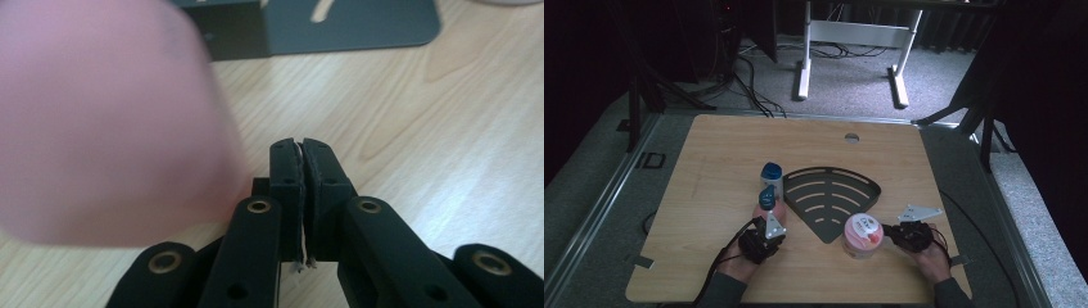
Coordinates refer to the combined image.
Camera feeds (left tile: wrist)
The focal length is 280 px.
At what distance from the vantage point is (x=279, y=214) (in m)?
0.071

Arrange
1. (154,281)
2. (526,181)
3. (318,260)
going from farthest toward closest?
(526,181) > (318,260) > (154,281)

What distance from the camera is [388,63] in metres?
0.156

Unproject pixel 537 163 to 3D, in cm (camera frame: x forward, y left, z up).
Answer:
(12.8, -12.3, -0.5)

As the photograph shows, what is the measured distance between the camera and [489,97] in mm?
142

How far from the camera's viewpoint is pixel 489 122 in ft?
0.450

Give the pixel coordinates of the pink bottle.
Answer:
(108, 121)

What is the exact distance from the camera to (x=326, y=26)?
0.169 meters

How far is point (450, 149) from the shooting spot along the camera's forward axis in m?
0.134

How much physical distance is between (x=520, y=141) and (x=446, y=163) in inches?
1.46

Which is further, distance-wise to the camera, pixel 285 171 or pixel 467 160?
pixel 467 160

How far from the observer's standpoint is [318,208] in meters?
0.079

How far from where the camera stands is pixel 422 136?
13.8cm

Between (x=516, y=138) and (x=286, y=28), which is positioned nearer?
(x=516, y=138)

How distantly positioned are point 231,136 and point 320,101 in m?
0.052

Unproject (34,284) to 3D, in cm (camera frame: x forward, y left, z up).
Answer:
(13.3, 11.4, -6.3)

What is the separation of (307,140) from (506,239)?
96mm

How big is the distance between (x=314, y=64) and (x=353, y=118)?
41 millimetres
